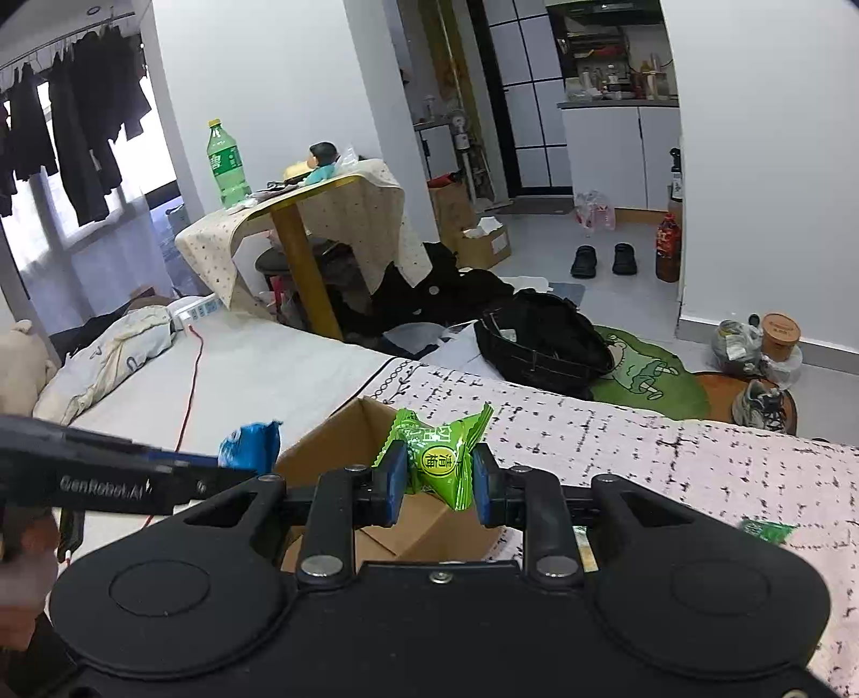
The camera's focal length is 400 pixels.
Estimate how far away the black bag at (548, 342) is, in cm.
114.9
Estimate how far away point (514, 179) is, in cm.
302.4
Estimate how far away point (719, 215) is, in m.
0.911
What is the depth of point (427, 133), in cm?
246.7
